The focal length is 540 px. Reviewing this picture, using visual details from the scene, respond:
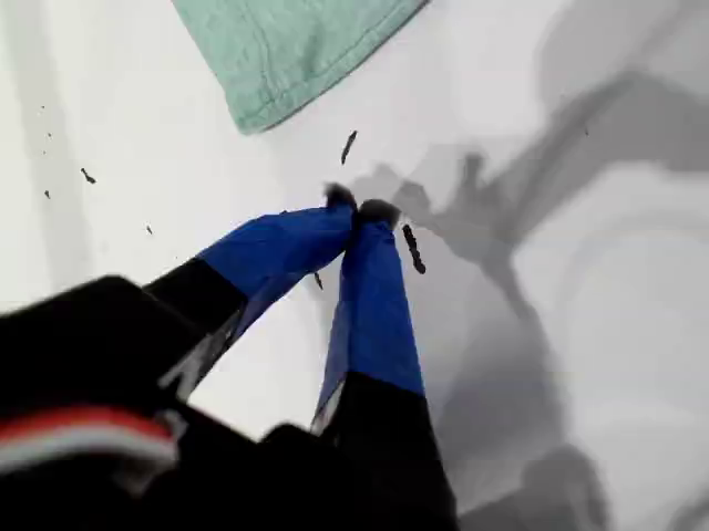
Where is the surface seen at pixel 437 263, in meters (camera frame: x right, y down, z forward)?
(0.030, -0.001, 0.190)

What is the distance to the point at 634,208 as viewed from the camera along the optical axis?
0.157 m

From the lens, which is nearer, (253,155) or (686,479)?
(686,479)

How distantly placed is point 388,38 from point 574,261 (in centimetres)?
9.6

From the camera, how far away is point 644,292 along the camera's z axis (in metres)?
0.159

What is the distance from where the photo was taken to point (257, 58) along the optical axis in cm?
21.0

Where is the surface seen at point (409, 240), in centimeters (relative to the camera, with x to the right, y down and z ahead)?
(2.1, -0.9, 19.3)

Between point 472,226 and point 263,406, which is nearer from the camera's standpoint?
point 472,226

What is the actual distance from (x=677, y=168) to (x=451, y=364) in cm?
9.3

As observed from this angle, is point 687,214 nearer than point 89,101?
Yes

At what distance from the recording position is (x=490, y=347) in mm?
185

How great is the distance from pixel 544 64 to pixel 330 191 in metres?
0.085

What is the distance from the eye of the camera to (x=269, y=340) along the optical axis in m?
0.234

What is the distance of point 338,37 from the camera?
0.193m

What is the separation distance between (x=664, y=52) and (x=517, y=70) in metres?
0.038

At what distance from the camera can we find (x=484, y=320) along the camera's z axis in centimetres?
18.5

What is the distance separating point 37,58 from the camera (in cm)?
28.0

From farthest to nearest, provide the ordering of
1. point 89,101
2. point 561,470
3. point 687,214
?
point 89,101, point 561,470, point 687,214

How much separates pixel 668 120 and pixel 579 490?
4.61 inches

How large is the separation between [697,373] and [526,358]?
0.047 m

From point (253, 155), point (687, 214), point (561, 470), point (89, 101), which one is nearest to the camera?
point (687, 214)

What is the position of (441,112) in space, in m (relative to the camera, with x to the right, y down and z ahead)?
(0.030, -0.051, 0.180)

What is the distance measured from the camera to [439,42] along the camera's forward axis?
177 mm
